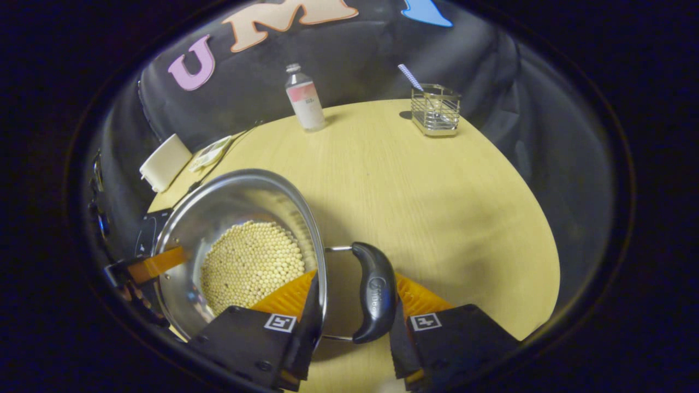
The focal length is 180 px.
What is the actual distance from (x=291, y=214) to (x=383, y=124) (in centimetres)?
29.5

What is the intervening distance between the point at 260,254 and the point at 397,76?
1.888 ft

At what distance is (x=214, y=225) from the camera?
7.96 inches

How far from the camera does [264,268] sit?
17.7 centimetres

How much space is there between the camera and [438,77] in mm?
348

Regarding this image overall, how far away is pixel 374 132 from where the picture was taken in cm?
32.7

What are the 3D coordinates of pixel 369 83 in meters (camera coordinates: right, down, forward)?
(0.056, -0.390, 0.409)

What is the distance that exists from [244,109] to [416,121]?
21.85 inches

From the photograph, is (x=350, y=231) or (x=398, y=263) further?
(x=350, y=231)

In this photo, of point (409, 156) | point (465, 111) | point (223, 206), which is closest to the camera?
point (223, 206)

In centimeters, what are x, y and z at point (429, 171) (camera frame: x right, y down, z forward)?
(11.5, -4.9, 23.7)

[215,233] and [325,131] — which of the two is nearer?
[215,233]

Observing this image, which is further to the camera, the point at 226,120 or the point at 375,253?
the point at 226,120

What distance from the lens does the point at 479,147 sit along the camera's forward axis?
25.2cm

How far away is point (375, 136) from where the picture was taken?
0.316 m

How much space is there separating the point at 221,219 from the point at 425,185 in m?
0.293

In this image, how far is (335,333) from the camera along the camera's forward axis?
0.413 feet

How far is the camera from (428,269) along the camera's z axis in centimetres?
15.5

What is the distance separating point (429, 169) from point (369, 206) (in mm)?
113

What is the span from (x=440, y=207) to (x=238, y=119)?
27.21 inches

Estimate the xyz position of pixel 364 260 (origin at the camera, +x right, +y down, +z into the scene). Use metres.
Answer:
(0.009, 0.042, 0.105)

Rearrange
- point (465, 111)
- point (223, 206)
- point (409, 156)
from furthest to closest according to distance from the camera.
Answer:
point (465, 111) > point (409, 156) > point (223, 206)

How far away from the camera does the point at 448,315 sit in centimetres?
5.9
